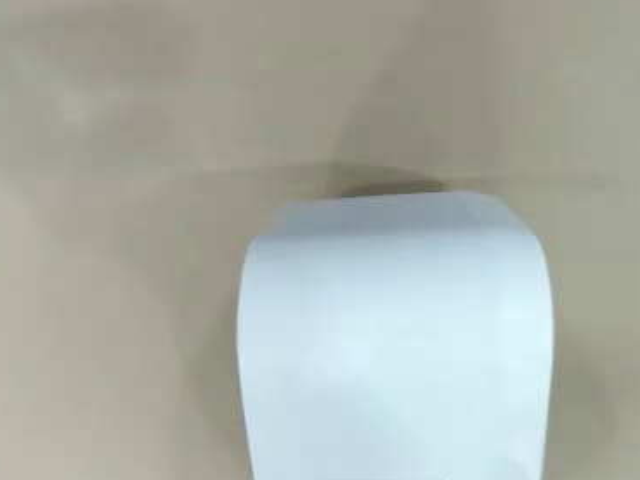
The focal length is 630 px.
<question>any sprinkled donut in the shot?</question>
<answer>No</answer>
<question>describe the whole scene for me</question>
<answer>A smooth, pale white object with rounded corners sits against a plain beige surface and runs off the bottom of the frame. Soft shadows fall on the surface around it, and the image is a bit blurry.</answer>
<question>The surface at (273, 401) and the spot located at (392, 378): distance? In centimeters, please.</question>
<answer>1.8 cm</answer>
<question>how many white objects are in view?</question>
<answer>Just one</answer>
